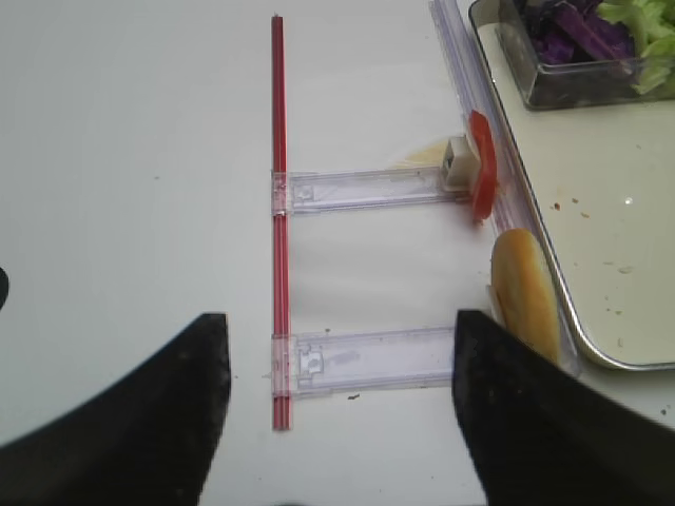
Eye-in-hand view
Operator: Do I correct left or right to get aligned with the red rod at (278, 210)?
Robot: Left.
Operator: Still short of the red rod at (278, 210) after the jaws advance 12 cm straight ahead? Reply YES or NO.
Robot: YES.
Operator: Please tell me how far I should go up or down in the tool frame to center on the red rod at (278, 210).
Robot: Down by 4.6 cm.
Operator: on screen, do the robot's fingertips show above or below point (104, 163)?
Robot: Below.
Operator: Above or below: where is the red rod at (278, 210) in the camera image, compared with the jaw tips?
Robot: Above.
